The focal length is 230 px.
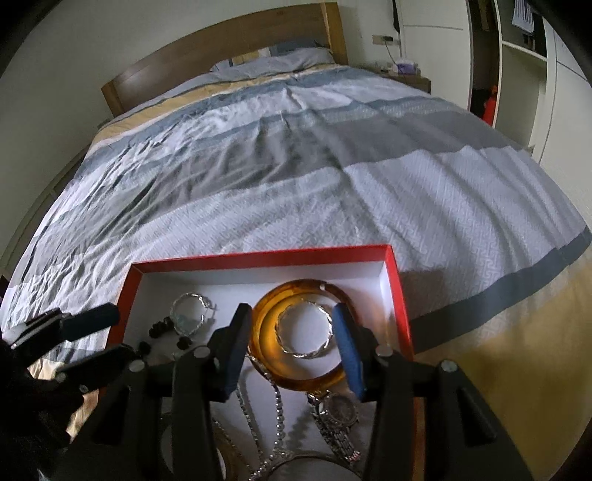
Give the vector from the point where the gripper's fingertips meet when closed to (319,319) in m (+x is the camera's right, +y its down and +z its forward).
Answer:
(0.017, 0.010, 0.017)

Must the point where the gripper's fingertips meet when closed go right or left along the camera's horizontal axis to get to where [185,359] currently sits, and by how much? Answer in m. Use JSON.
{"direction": "left", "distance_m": 0.041}

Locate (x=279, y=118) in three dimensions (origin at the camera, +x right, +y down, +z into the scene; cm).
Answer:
(-2.7, -26.3, 40.4)

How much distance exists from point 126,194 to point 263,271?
396 mm

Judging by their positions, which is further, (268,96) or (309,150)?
(268,96)

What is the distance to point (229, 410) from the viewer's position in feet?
0.39

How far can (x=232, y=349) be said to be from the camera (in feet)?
0.27

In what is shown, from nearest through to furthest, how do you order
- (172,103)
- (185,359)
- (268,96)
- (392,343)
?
(185,359)
(392,343)
(268,96)
(172,103)

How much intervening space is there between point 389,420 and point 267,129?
0.42 m

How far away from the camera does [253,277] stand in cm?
16.4

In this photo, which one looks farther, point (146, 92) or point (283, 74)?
point (146, 92)

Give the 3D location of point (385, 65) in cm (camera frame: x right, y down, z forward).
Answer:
(70.2, -138.7, 118.6)

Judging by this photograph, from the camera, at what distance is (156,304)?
178 mm

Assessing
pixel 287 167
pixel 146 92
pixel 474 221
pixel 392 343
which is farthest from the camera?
pixel 146 92

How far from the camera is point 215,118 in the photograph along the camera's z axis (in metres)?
0.54

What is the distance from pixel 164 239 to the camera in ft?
0.77

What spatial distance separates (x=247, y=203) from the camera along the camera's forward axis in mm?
231

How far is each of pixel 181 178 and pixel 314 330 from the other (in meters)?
0.31

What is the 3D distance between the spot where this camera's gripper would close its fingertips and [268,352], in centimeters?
3.7

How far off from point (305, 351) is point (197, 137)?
0.52m

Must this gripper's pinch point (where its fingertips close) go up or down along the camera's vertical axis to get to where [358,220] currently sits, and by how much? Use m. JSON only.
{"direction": "up", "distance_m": 0.060}

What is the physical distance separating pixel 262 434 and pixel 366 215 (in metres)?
0.19

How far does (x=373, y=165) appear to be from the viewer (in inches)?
9.23

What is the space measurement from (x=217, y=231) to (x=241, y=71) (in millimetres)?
1308

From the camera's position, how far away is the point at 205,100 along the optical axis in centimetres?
83.1

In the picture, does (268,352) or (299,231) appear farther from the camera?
(299,231)

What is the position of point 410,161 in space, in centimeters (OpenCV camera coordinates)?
(13.7, -10.1, 22.6)
